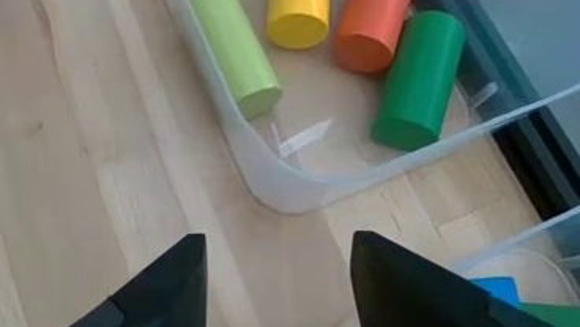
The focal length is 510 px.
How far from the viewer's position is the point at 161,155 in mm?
243

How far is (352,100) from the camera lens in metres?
0.267

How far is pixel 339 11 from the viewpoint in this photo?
0.282 meters

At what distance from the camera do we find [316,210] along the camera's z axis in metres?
0.241

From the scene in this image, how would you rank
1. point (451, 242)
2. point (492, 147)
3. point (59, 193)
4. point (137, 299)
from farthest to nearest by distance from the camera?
point (492, 147) → point (451, 242) → point (59, 193) → point (137, 299)

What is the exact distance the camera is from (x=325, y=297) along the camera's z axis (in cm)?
23.4

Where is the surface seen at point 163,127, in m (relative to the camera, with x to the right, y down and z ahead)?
(-0.063, -0.018, 0.248)

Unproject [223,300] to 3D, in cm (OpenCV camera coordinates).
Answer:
(-3.0, 6.2, 22.6)

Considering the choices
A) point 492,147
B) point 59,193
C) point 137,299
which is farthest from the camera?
point 492,147

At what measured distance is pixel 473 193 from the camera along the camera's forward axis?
0.264 metres

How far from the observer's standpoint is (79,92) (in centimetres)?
24.7

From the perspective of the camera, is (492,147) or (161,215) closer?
(161,215)

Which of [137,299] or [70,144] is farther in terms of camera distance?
[70,144]

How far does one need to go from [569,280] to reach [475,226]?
0.049m

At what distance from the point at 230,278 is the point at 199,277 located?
0.145m

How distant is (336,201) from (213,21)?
0.101 metres

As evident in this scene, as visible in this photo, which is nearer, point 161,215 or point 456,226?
point 161,215

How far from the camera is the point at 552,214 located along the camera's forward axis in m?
0.261

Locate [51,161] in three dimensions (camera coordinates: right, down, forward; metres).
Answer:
(-0.114, -0.001, 0.233)

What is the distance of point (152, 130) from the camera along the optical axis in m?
0.247

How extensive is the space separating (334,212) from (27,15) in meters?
0.189

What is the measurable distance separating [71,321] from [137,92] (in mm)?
114

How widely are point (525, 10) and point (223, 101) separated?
5.36 inches
